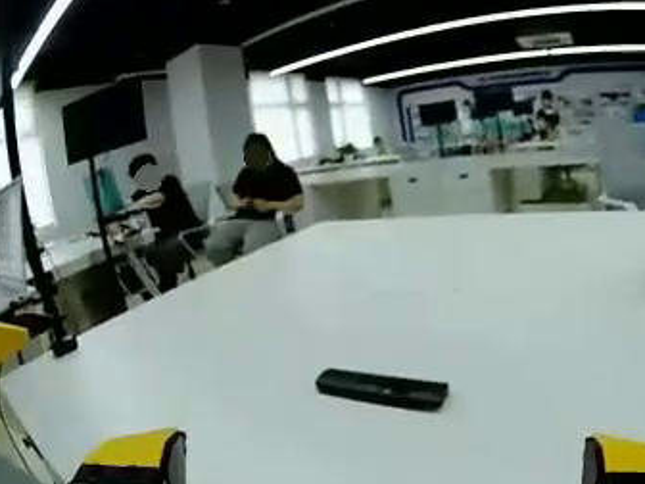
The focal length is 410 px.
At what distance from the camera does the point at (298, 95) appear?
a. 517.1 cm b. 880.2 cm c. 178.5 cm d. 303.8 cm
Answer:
a
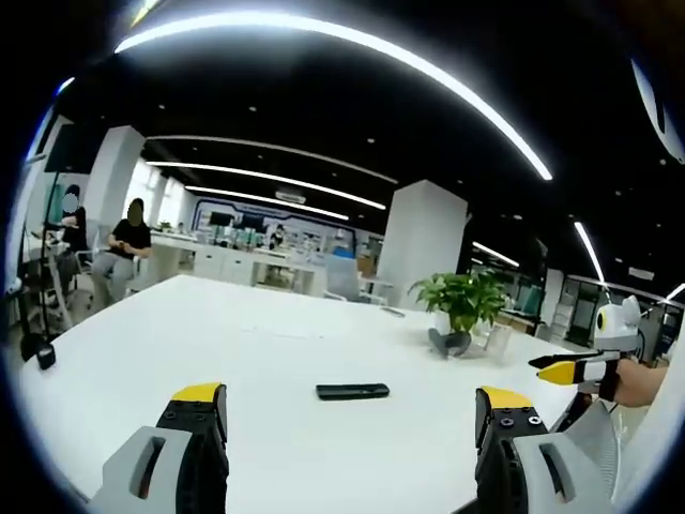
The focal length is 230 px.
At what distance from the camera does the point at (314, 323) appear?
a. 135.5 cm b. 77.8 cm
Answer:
b
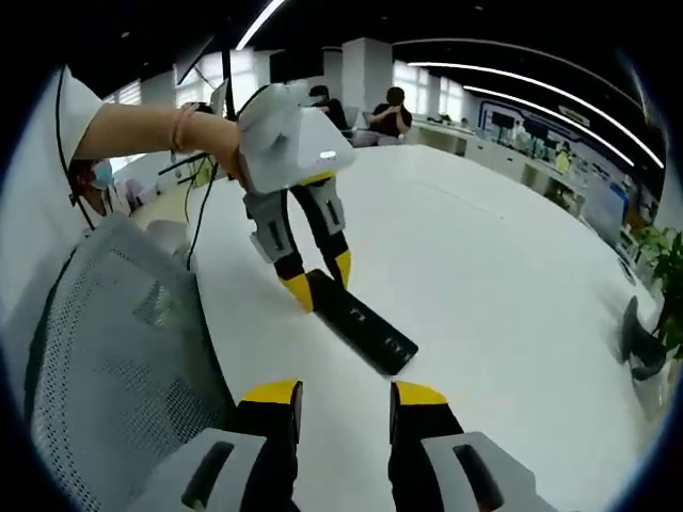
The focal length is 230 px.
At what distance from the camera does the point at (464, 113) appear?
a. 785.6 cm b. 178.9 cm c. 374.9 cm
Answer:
c
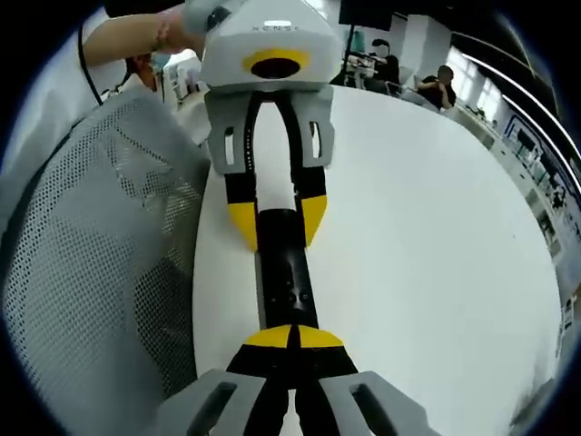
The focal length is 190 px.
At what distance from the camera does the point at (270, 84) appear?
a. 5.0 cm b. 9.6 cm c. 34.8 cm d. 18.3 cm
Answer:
b
